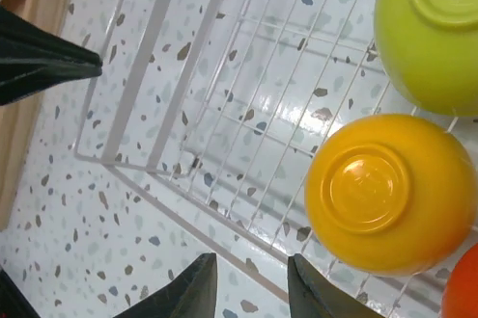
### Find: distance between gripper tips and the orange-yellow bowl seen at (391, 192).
0.092 meters, roughly.

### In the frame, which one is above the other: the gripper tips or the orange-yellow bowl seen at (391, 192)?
The orange-yellow bowl seen at (391, 192) appears above the gripper tips in the frame.

